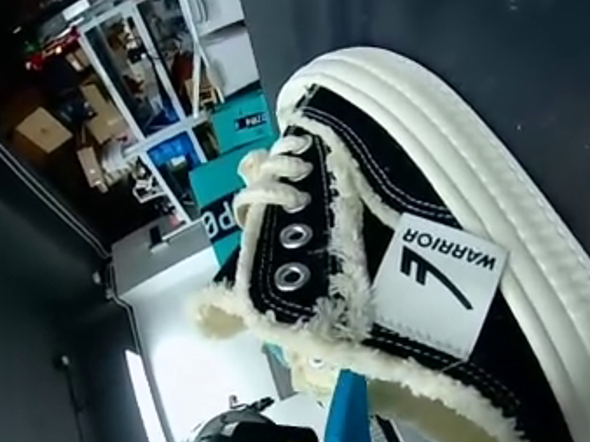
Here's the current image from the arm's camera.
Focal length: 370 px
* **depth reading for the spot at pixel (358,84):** 0.5 ft
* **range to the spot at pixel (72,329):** 11.4 ft
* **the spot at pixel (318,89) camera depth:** 0.6 ft
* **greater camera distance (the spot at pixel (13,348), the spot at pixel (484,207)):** the spot at pixel (13,348)
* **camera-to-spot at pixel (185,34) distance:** 7.8 ft
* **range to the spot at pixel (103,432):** 9.6 ft
